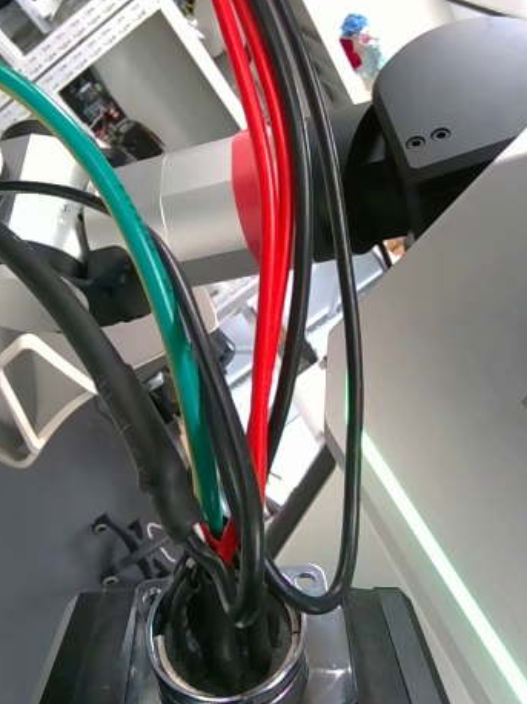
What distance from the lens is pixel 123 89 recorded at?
98.48 inches

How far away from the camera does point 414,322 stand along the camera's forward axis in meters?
0.21

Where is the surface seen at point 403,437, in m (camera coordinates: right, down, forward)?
(0.046, 0.028, 0.200)

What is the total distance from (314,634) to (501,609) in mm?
78

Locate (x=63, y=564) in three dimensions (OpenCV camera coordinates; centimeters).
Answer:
(-57.7, 61.6, 174.2)

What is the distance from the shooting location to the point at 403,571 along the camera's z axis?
189mm

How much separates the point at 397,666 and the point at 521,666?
7.4cm

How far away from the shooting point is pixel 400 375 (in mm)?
207

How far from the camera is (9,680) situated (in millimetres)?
1332

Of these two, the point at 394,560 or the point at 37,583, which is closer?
the point at 394,560

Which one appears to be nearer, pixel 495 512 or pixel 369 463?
pixel 495 512

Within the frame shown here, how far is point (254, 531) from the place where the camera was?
0.287 ft

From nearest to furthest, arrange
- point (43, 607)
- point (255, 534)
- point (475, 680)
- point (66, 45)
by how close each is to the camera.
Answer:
point (255, 534)
point (475, 680)
point (43, 607)
point (66, 45)

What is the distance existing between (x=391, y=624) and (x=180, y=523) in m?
0.04

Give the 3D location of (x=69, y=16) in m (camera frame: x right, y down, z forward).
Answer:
(-0.637, -1.107, 1.930)

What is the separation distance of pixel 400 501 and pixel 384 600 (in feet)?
0.29

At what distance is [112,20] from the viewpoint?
1988 millimetres

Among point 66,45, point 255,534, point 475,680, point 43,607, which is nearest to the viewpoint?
point 255,534

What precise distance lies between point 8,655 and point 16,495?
1.522ft

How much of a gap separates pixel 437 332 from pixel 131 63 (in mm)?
2591

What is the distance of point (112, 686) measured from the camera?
89mm

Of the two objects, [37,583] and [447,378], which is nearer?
[447,378]

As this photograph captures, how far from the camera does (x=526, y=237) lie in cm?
18.1
